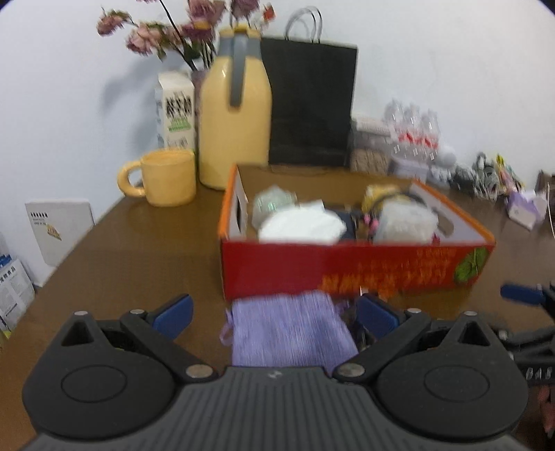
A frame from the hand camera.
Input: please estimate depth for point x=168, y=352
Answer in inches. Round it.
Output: 3 inches or so.
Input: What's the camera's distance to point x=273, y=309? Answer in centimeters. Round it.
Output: Maybe 22 centimeters.
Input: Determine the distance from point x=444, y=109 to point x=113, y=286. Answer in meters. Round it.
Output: It comes to 0.92 meters.
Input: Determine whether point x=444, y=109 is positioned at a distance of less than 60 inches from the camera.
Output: Yes.
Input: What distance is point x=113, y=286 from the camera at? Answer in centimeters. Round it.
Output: The depth is 24 centimeters.
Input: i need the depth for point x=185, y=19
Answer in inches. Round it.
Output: About 19 inches from the camera.
